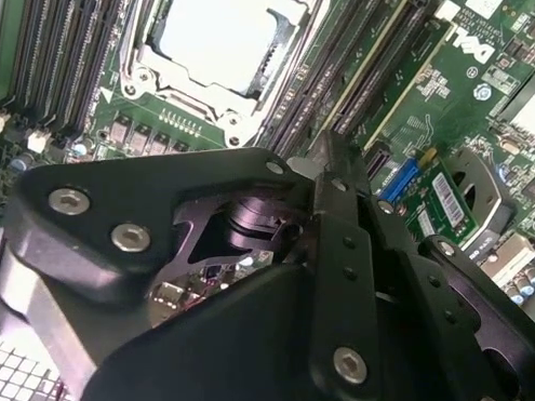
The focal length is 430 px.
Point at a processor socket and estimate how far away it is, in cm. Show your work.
Location: (225, 19)
Opposite edges: (131, 10), (303, 55)
Size in the image = √((303 − 131)² + (55 − 10)²) = 178 px
Real size ≈ 7.8 cm
Depth = focal length × real size ÷ size in the image = 430 × 7.8 ÷ 178 = 18.8 cm
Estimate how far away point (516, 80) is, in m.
0.20
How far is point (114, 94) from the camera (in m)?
0.21
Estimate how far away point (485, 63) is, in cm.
19.7
